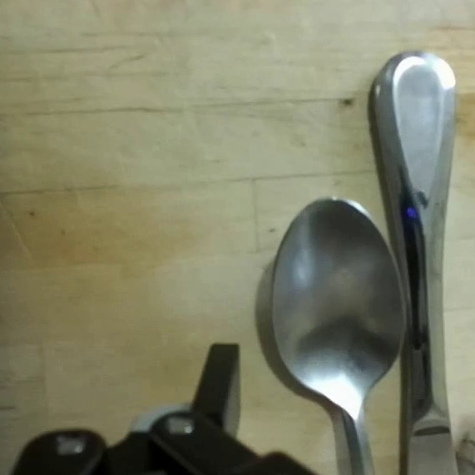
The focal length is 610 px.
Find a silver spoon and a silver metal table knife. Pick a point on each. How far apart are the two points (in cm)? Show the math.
Silver spoon: pixel (338, 300), depth: about 18.6 cm
Silver metal table knife: pixel (412, 111), depth: about 19.1 cm
Difference across the image: about 6.4 cm
Depth difference = 19.1 - 18.6 = 0.5 cm
Total distance = sqrt(difference across the image^2 + depth difference^2) = sqrt(6.4^2 + 0.5^2) = 6.4 cm
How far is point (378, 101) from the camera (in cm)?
19.2
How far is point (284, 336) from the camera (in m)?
0.19
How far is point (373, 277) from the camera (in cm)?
18.6
